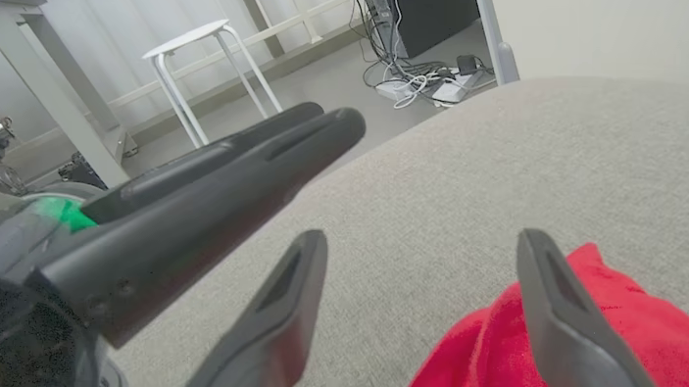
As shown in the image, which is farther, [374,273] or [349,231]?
[349,231]

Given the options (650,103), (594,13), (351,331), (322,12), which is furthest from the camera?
(322,12)

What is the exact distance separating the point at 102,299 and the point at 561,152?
29.5cm

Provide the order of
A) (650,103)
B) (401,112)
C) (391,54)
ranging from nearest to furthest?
1. (650,103)
2. (401,112)
3. (391,54)

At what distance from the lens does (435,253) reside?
0.279 meters

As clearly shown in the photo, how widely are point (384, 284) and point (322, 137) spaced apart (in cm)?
16.4

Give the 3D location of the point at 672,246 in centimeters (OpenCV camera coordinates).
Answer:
(14.9, 2.4, 20.1)

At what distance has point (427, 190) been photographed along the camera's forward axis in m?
0.353

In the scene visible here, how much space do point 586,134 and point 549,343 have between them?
11.56 inches

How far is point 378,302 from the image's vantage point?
0.265m

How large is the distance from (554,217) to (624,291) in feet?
0.334

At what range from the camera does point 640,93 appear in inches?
14.08

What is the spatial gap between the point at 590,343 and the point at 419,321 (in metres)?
0.169

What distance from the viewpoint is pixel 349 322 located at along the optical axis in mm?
262

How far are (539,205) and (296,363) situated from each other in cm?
22.5

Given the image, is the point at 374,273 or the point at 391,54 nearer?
the point at 374,273

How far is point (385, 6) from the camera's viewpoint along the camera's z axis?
1946 mm

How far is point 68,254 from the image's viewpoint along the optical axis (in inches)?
4.26

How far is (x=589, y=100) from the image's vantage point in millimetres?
382

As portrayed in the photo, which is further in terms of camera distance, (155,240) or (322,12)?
(322,12)

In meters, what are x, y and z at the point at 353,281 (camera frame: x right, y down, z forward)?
(0.005, 0.053, 0.294)

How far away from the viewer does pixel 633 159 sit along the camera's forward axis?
27.5 centimetres

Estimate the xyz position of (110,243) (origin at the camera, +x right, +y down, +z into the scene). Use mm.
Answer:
(-50, 11, 110)
